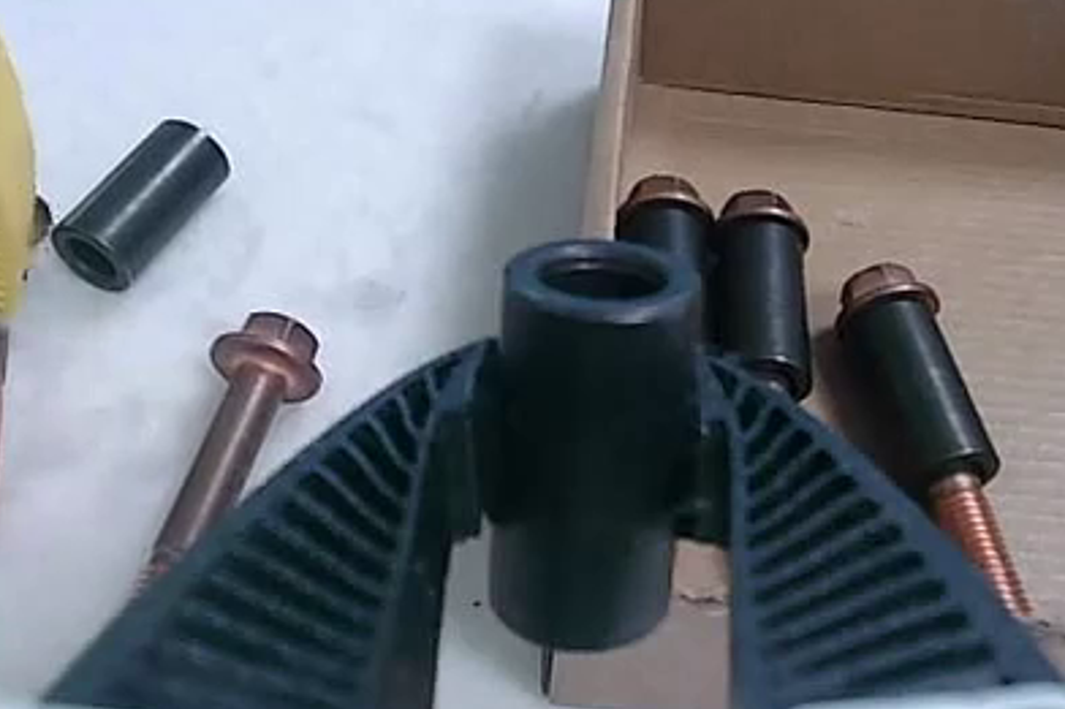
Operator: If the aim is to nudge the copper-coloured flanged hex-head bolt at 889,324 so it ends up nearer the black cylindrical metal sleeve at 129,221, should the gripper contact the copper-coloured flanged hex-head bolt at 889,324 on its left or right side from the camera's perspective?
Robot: right
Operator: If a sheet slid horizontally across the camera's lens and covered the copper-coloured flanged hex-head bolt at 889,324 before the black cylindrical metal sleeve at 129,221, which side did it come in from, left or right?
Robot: right
